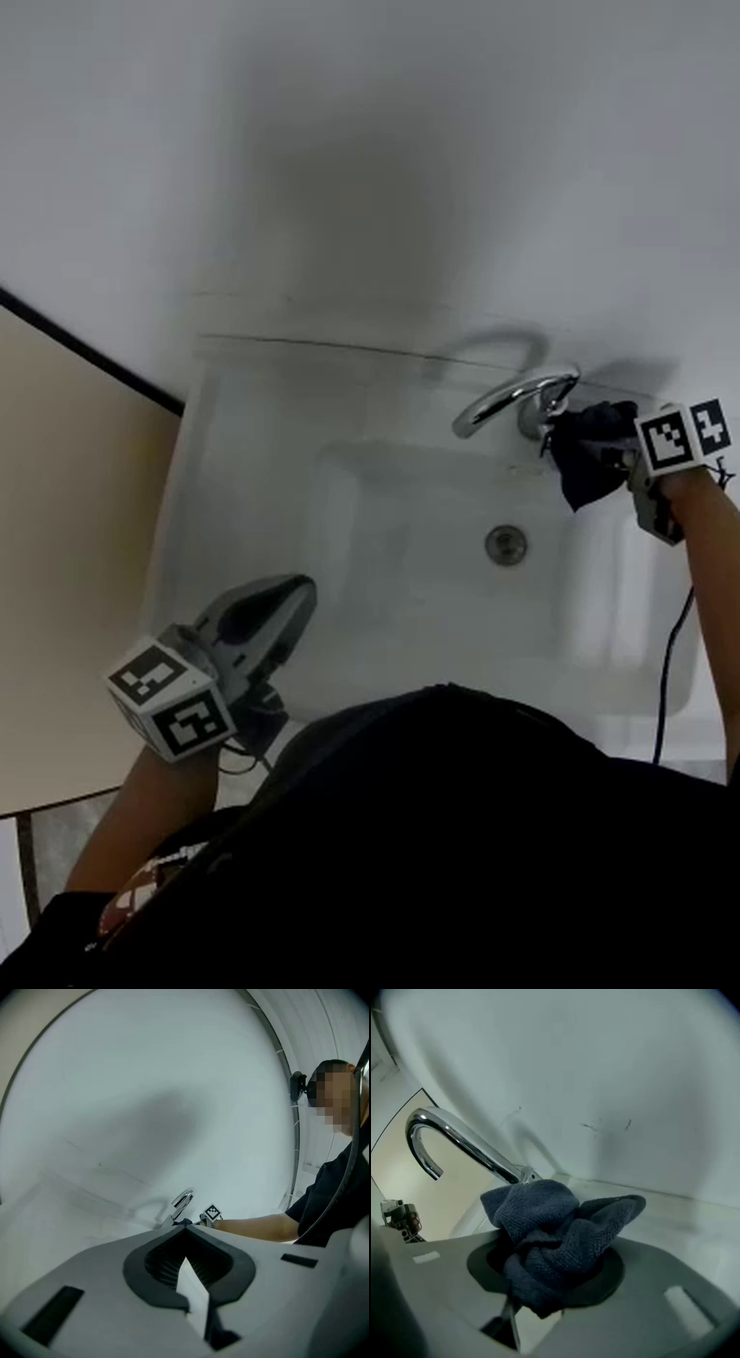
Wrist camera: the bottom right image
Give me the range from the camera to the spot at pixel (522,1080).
85 mm.
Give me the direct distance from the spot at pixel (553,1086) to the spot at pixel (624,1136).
72 mm.
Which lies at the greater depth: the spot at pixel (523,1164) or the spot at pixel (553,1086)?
The spot at pixel (523,1164).
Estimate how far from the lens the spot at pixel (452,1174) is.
593 mm.
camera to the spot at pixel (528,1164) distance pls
277 mm.
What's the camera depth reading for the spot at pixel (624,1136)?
79 mm.
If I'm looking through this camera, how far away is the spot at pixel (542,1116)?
116 mm.
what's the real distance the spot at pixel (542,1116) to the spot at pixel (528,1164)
176 mm.
